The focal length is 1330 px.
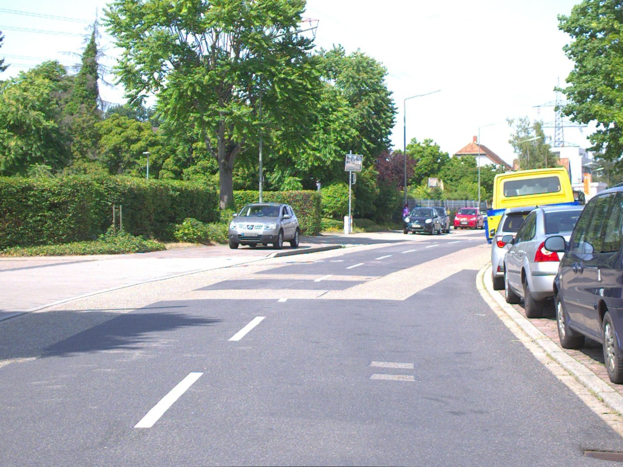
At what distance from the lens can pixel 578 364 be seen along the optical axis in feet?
41.7

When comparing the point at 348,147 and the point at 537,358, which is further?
the point at 348,147

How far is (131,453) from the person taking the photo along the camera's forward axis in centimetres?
785

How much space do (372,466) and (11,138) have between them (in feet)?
230

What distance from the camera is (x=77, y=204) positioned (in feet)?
135

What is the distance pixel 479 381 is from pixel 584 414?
5.40 feet

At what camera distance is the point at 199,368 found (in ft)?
38.6

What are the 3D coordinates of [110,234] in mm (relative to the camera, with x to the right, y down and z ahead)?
(-6237, 33, 41338)

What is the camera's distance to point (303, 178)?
7372 cm

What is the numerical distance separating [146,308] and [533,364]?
280 inches

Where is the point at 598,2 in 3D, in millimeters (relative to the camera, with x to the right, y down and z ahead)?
(11151, -8916, 51957)

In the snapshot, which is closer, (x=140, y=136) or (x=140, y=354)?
(x=140, y=354)

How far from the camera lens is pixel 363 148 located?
72.3 metres

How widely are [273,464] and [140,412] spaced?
74.6 inches

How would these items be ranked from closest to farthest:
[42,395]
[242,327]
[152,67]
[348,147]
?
[42,395] < [242,327] < [152,67] < [348,147]

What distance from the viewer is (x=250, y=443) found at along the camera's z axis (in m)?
8.41

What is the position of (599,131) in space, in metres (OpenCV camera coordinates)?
(10.89, -3.83, 50.61)

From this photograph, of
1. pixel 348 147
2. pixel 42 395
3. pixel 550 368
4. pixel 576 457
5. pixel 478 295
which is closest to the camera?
pixel 576 457

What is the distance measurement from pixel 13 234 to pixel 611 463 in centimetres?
3338

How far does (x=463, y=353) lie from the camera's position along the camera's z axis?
13374 mm

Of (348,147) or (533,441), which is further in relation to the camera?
(348,147)

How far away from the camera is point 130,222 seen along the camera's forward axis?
138ft

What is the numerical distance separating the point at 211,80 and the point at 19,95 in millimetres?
26344
